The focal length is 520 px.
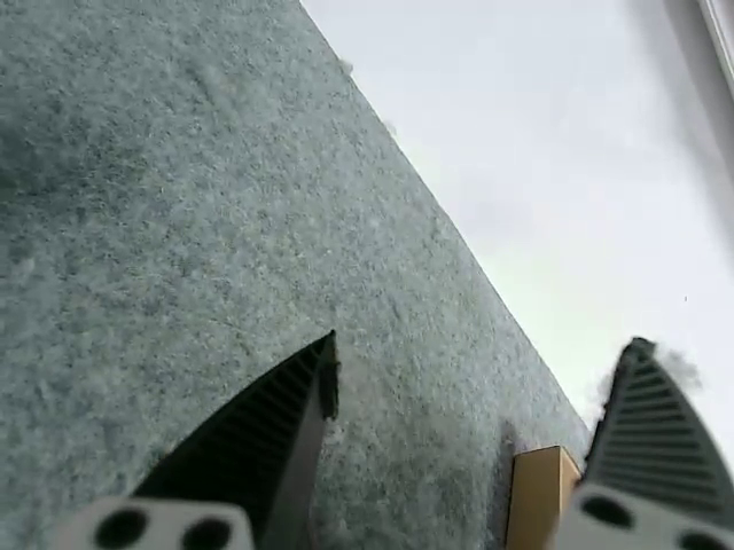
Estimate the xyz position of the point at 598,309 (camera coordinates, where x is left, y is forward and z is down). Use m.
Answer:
(-0.235, 0.525, 0.035)

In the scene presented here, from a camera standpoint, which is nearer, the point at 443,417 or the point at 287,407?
the point at 287,407

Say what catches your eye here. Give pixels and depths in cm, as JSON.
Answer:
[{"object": "box", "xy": [540, 493], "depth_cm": 38.8}]

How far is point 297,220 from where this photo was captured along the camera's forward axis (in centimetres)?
31.0

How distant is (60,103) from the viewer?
0.212 metres

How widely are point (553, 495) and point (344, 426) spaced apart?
19.7 centimetres

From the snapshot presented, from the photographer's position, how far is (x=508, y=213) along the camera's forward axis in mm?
484

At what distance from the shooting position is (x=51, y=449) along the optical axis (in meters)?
0.165

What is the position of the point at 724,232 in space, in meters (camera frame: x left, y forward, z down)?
(-0.307, 0.444, -0.037)

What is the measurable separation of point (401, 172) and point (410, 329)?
154mm

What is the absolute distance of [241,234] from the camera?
0.268 metres

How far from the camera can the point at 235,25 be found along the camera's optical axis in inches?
13.10

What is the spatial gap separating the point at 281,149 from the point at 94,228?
14.5 centimetres

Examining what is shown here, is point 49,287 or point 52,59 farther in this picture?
point 52,59

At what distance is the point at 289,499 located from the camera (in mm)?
90

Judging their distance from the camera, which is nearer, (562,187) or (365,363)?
(365,363)

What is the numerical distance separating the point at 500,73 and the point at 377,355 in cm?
25.0

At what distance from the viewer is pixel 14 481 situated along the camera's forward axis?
0.154 meters
